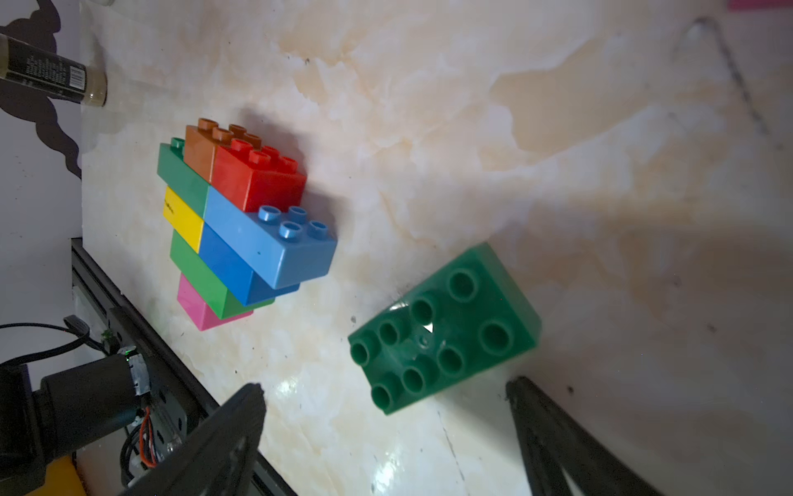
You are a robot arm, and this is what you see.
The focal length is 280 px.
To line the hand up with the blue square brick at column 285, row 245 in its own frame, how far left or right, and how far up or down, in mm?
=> 44mm to the left, then 34mm up
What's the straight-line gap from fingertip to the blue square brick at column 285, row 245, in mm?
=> ~69mm
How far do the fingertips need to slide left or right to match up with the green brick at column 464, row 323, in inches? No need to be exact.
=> 1in to the right
